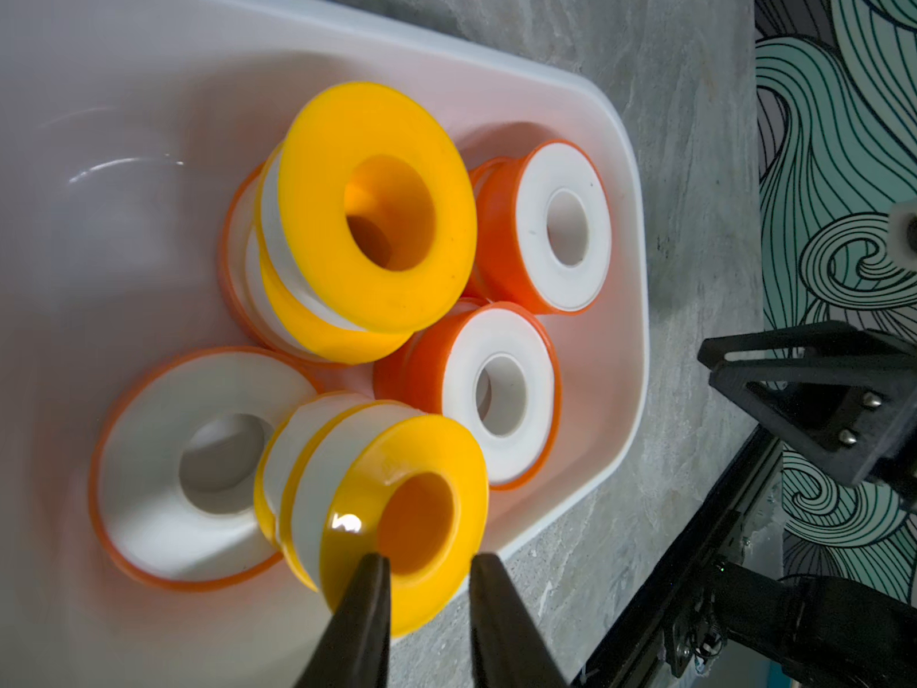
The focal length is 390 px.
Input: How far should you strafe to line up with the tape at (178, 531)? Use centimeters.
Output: Left 7.5 centimeters.
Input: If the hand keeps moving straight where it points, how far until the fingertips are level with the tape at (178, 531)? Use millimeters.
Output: 18 millimeters.
